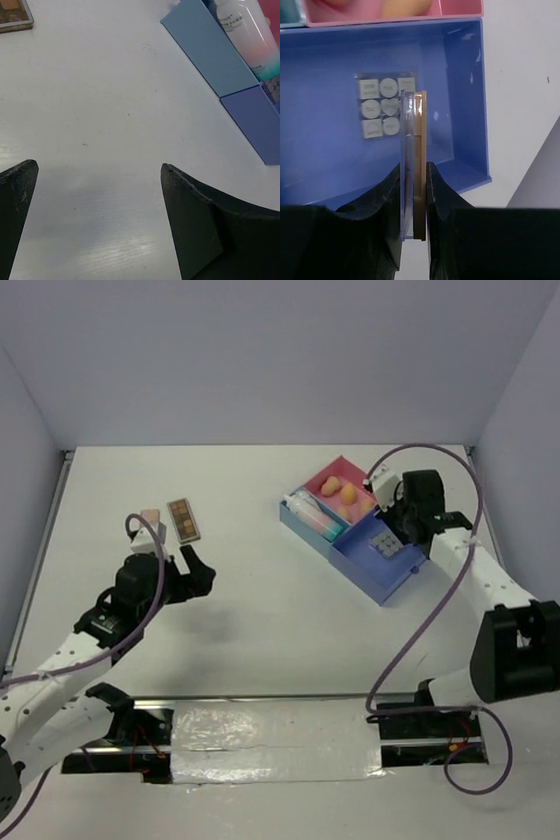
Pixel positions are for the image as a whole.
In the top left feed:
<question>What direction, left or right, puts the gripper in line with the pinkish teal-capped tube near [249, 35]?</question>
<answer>right</answer>
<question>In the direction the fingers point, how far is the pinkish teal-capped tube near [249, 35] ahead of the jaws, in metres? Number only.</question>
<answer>0.21</answer>
